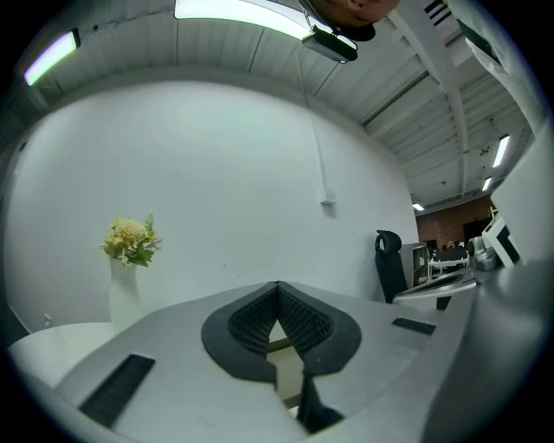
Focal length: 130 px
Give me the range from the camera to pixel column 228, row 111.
24.8 inches

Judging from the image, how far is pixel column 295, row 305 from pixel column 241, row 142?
29.0 inches

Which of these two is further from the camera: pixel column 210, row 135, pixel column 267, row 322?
pixel column 210, row 135

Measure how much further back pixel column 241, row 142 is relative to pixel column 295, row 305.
21.2 inches

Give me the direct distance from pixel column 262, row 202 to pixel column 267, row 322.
20.7 inches

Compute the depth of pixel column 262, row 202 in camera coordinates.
23.0 inches

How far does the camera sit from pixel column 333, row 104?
45.2 inches

